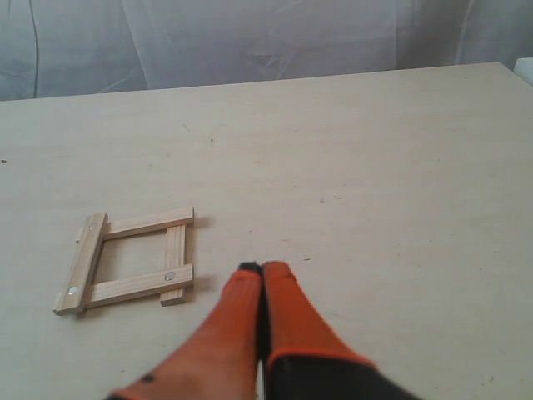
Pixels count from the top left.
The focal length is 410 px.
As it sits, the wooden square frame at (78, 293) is 0.017 m tall.
